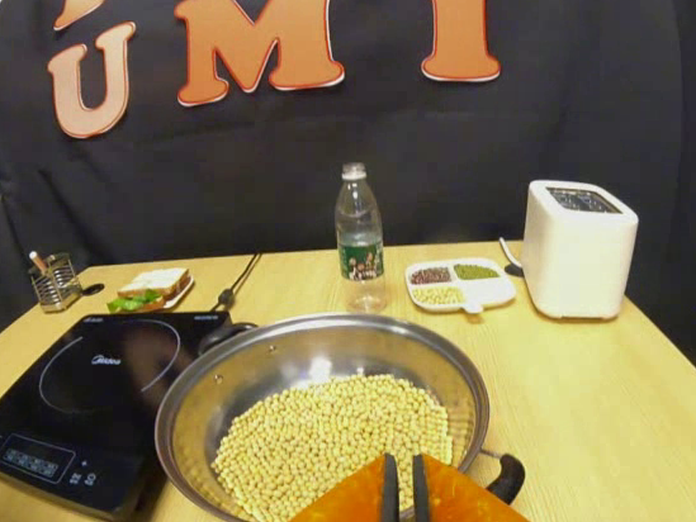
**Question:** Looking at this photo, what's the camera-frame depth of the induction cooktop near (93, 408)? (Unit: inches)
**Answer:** About 12.3 in.

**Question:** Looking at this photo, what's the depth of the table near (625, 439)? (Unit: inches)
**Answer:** About 10.0 in.

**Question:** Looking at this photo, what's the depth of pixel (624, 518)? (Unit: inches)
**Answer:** About 7.1 in.

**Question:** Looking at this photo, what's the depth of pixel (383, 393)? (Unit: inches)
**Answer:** About 13.7 in.

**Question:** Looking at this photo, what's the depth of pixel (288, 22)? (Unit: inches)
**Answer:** About 26.1 in.

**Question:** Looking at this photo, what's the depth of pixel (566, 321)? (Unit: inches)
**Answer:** About 17.6 in.

